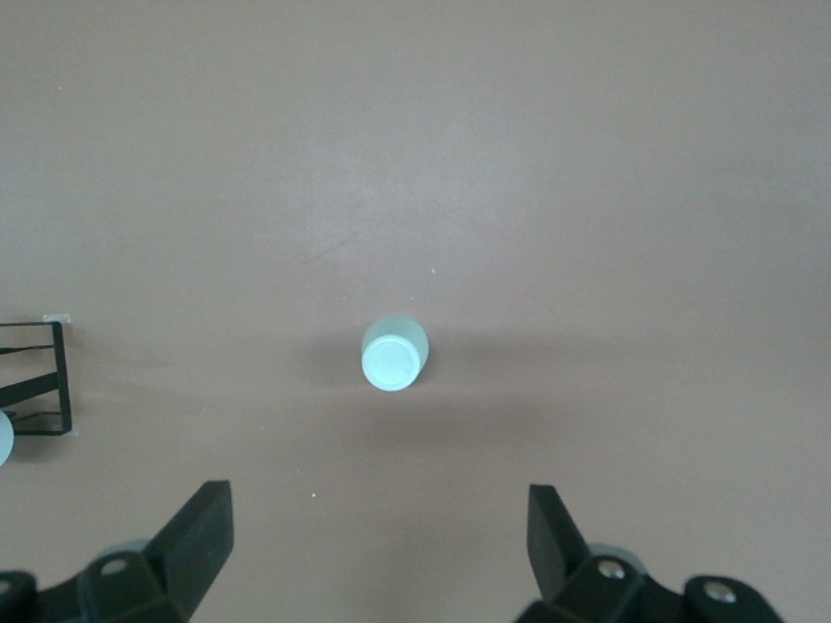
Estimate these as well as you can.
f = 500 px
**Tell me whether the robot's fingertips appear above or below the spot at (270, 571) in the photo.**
Above

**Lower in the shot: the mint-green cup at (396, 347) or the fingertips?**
The fingertips

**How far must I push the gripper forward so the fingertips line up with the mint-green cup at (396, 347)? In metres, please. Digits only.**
0.324

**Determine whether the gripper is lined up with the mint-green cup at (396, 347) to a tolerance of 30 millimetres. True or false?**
True

